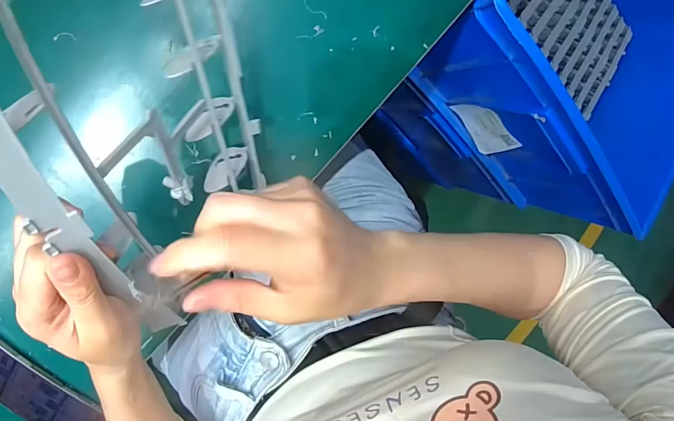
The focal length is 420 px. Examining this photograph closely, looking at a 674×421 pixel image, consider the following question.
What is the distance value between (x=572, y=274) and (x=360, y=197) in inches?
8.88

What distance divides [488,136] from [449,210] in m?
0.799

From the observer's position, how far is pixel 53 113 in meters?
0.135

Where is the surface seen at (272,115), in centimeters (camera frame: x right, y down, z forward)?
(-5.4, -7.9, 34.5)

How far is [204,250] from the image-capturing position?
18.0 centimetres

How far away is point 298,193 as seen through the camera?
0.214 m

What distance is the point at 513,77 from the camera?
1.477 ft

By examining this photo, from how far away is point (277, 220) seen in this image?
192 millimetres

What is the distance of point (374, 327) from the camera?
334mm

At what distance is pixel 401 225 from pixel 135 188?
10.45 inches

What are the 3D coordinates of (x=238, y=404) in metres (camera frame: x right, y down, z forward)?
(-0.078, 0.165, 0.323)

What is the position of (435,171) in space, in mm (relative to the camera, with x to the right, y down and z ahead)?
(232, -89, 976)

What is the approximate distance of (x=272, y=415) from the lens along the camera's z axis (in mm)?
301

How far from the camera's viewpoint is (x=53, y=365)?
1.087 feet

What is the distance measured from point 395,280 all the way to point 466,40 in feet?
1.168

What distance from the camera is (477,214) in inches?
58.31

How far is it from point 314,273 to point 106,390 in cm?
17.0
